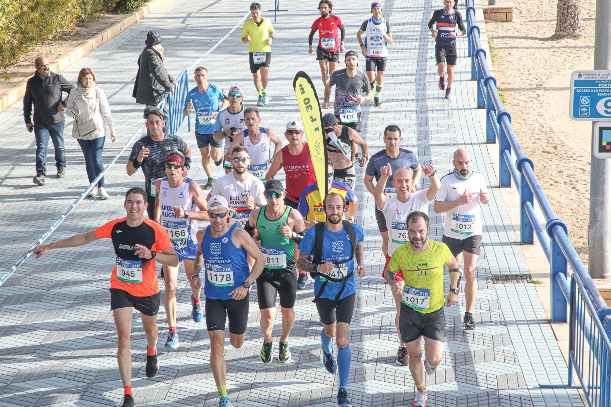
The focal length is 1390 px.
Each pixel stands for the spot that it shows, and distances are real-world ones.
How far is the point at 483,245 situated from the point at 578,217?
17.3 ft

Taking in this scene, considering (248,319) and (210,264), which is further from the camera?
(248,319)

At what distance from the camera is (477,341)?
13.4 meters

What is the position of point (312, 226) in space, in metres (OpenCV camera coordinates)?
(0.07, 0.21, 12.80)

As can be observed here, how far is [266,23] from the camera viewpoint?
27.8m

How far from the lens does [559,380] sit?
11.9 m

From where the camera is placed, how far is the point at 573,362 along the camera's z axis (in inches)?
454

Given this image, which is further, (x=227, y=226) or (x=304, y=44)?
(x=304, y=44)

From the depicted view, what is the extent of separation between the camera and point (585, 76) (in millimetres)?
13586

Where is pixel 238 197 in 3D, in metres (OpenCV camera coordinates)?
(-0.72, -0.06, 15.01)

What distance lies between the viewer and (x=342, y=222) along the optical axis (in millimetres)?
12414

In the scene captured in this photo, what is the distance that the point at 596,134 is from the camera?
533 inches

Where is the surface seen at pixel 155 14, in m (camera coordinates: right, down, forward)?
(-5.14, -6.47, 47.56)

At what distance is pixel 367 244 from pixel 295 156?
229cm

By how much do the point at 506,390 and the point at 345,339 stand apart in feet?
4.71

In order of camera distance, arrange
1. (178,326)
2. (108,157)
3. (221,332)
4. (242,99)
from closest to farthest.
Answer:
(221,332) < (178,326) < (242,99) < (108,157)

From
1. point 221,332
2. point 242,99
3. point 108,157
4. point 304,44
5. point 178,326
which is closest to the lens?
point 221,332

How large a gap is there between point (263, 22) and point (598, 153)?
1504 centimetres

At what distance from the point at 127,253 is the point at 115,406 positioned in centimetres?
134

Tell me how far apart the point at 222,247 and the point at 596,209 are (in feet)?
18.1

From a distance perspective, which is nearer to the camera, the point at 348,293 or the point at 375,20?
the point at 348,293

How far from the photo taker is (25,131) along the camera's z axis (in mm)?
26531

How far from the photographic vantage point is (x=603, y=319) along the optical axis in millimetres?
9273
